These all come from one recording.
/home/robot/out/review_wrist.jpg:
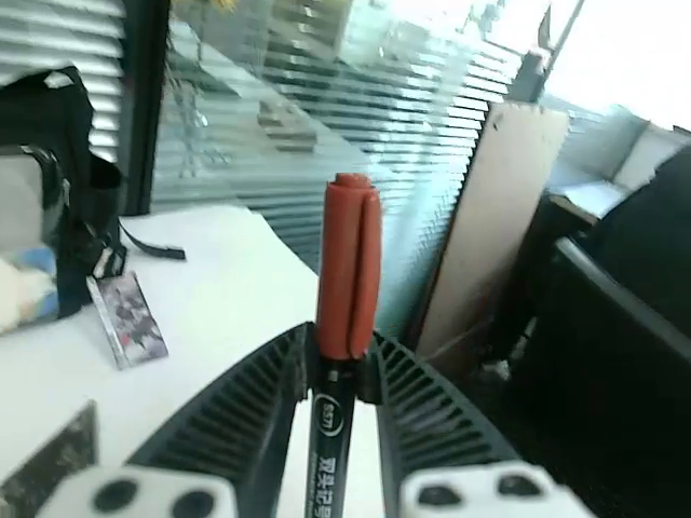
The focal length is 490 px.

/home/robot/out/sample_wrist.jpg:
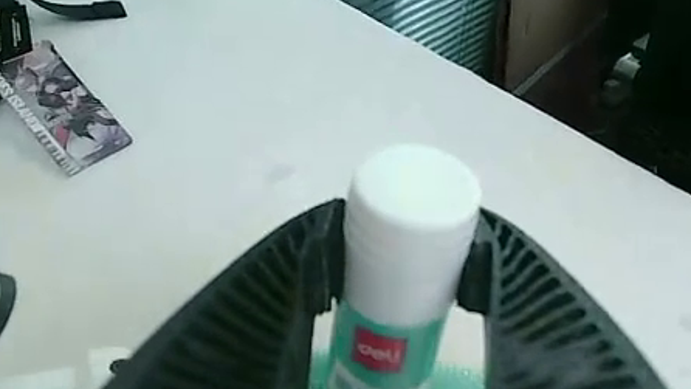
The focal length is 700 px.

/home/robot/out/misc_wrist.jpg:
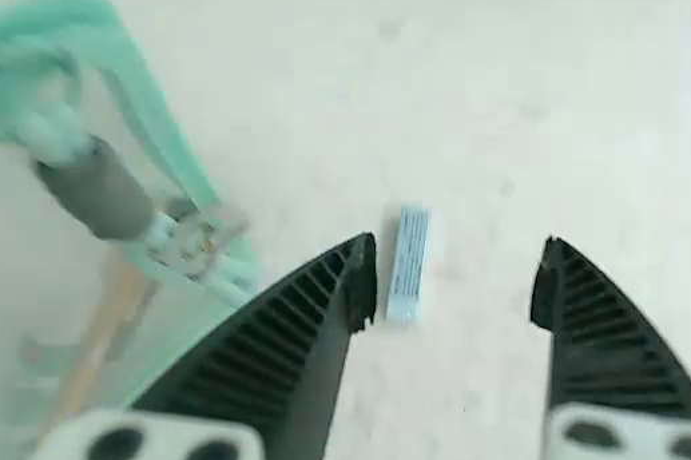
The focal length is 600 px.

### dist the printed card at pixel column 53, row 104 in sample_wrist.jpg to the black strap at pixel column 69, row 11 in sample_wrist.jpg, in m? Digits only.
0.143

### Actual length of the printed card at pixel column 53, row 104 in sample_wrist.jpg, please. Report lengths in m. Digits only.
0.077

